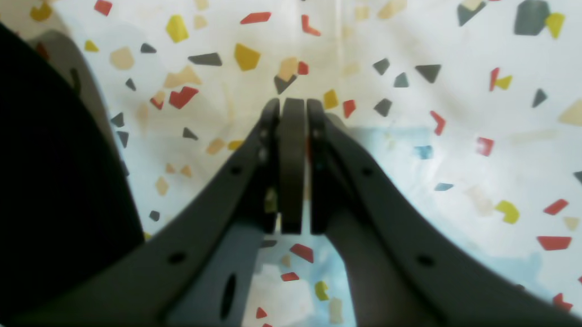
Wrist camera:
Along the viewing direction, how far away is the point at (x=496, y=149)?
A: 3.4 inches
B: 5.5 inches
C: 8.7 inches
B
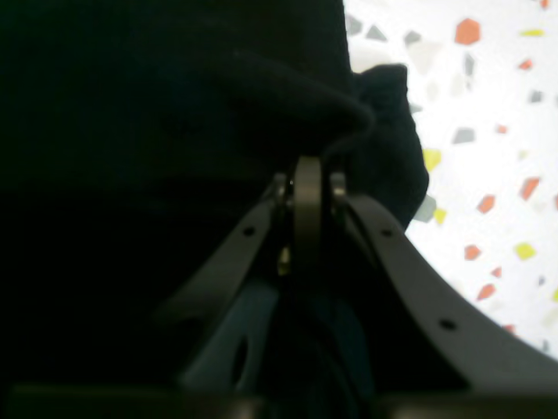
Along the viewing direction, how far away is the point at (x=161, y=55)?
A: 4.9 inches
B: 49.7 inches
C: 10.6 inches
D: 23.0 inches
A
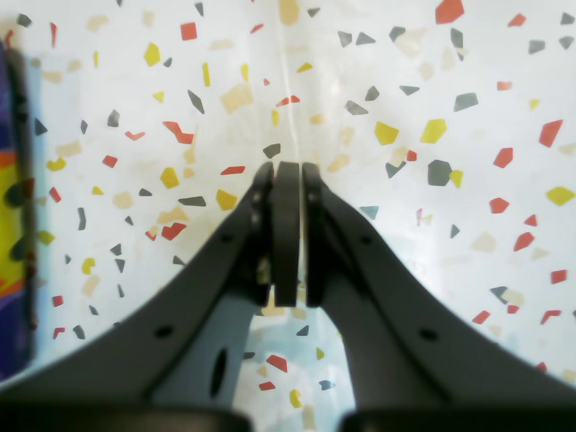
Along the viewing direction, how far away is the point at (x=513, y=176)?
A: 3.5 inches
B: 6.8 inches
B
